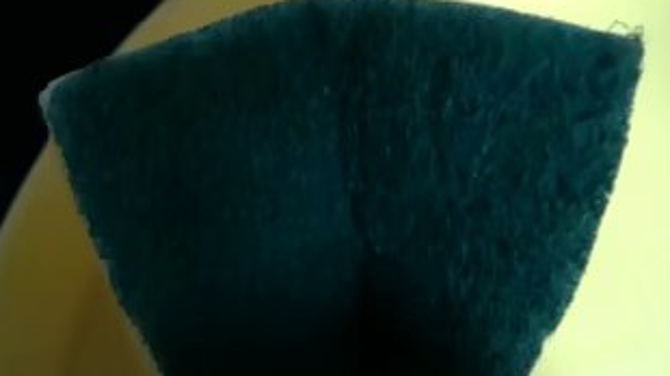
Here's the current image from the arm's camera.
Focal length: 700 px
### Next, the distance between the spot at 491,39 and the sponge at 353,225. Answer in m. Format: JSON
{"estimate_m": 0.023}

### Checking: how far is the sponge at 353,225 from my camera right now in m? Format: JSON
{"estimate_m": 0.071}

### What is the distance between the camera and the spot at 457,227 in m? Format: JSON
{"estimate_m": 0.068}

### Distance of the spot at 601,70 from camera < 0.045 m? Format: JSON
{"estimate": false}

### What's the depth to the spot at 234,232 in m? Format: JSON
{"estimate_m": 0.073}

